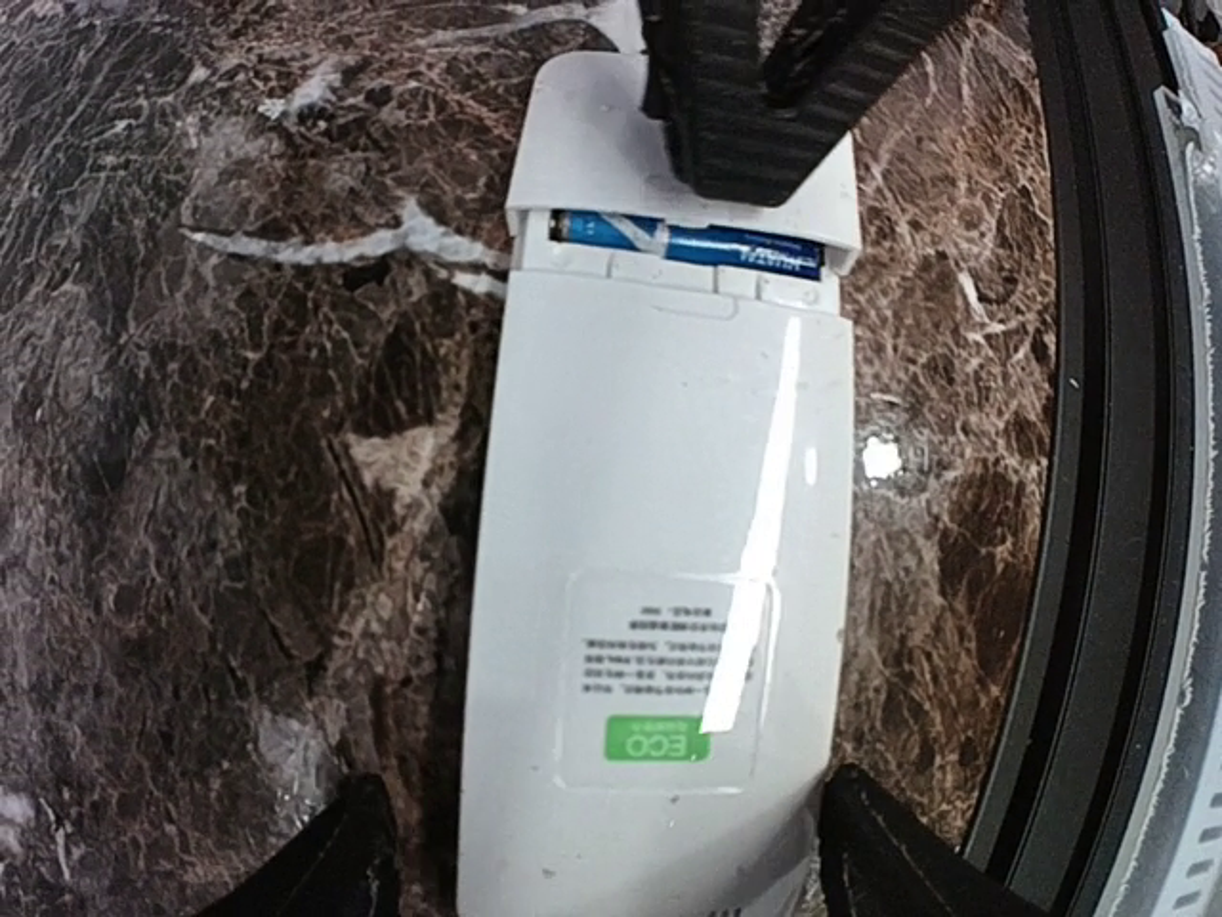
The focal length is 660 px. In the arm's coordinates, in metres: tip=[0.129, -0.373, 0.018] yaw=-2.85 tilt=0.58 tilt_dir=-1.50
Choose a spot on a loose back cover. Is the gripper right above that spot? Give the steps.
Loose back cover: at (571, 146)
Spot straight below the gripper: (610, 808)
Gap right in the image ≈ -0.007 m
Gap up in the image ≈ 0.103 m
Image right, in the arm's axes = (cos(yaw), sin(yaw)) = (cos(-2.85), sin(-2.85)) = (-0.958, -0.287)
Image up, in the arm's axes = (-sin(yaw), cos(yaw)) = (0.287, -0.958)
Move = gap right × image right + gap up × image up = -0.007 × (-0.958, -0.287) + 0.103 × (0.287, -0.958) = (0.036, -0.097) m
Target = tip + move = (0.129, -0.373) + (0.036, -0.097) = (0.165, -0.470) m
Distance to move = √(0.036² + (-0.097)²) = 0.103 m
Lined up (within 0.02 m)? 0.103 ≥ 0.02, so no
